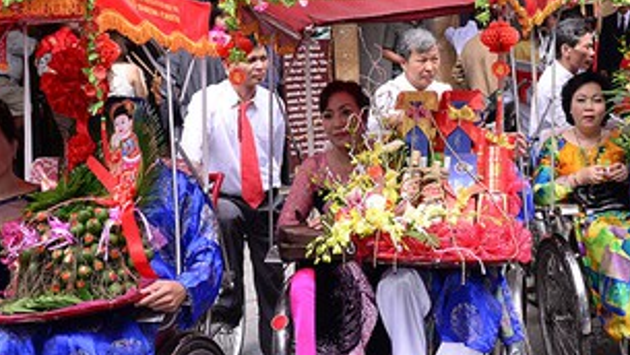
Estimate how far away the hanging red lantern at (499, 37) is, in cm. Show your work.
Endpoints: (487, 25), (512, 49)
Actual span ≈ 14.7 cm
Span in pixels = √((512 − 487)² + (49 − 25)²) = 35 px
Focal length ≈ 940 px
Distance from the camera = focal length × actual span / span in pixels = 940 × 14.7 / 35 = 394.8 cm
